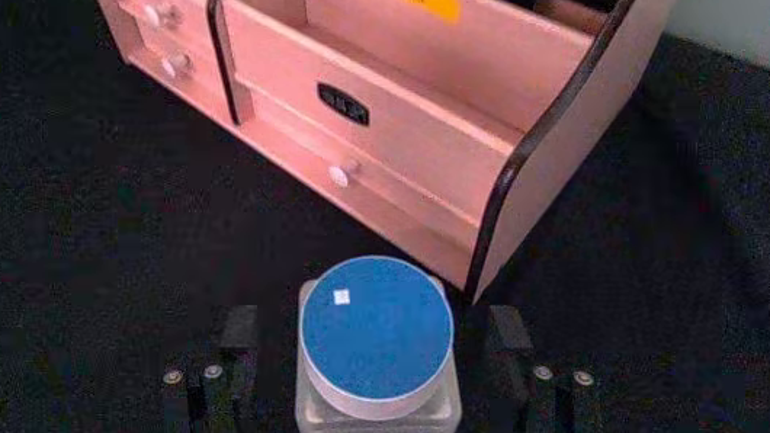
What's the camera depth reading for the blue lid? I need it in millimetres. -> 198 millimetres
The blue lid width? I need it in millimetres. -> 52 millimetres
